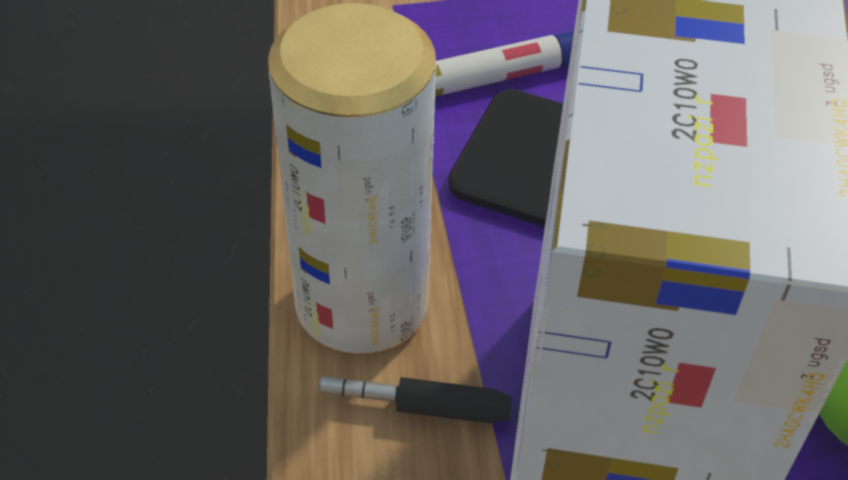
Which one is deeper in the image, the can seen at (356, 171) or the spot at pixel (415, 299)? The spot at pixel (415, 299).
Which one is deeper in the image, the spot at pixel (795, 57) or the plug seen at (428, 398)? The plug seen at (428, 398).
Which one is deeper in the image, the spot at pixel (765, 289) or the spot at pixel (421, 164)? The spot at pixel (421, 164).
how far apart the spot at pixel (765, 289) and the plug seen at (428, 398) Approximately 228mm.
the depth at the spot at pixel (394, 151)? Approximately 362mm.
